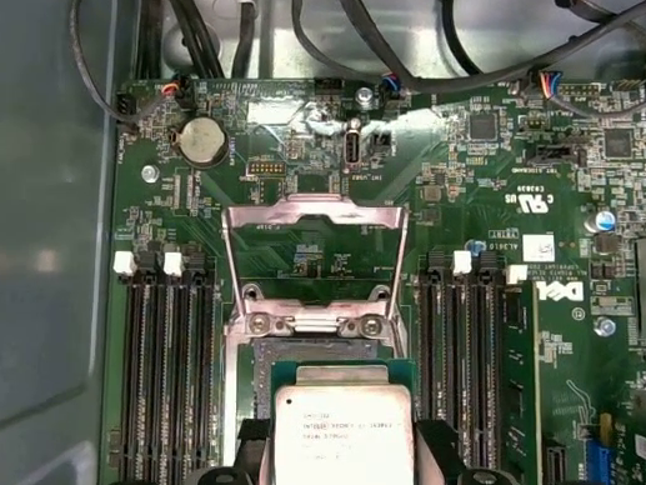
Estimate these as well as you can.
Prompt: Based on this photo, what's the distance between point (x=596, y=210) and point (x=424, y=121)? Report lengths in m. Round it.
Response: about 0.08 m

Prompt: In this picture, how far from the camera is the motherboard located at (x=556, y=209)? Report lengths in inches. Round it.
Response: about 8 in

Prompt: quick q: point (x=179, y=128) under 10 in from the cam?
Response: yes

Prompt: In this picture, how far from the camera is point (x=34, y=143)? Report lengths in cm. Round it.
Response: about 16 cm

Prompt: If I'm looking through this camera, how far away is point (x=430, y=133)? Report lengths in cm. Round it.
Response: about 22 cm

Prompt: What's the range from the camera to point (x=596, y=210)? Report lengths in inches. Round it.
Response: about 8 in

